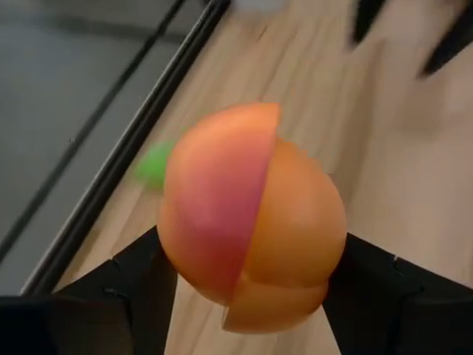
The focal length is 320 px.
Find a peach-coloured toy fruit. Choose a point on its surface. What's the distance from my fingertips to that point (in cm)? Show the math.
Where the fingertips would meet: at (244, 236), depth: about 11.0 cm
Peach-coloured toy fruit: at (253, 225), depth: about 7.2 cm
Ahead = object depth - fingertip depth = 7.2 - 11.0 = -3.8 cm
Right of the fingertips: about -0.1 cm
Down from the fingertips: about -0.9 cm
Distance = sqrt(ahead^2 + right^2 + down^2) = sqrt((-3.8)^2 + (-0.1)^2 + (-0.9)^2) = 3.9 cm
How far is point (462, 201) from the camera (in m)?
0.309
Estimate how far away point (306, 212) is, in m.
0.075
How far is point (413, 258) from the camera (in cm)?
29.5
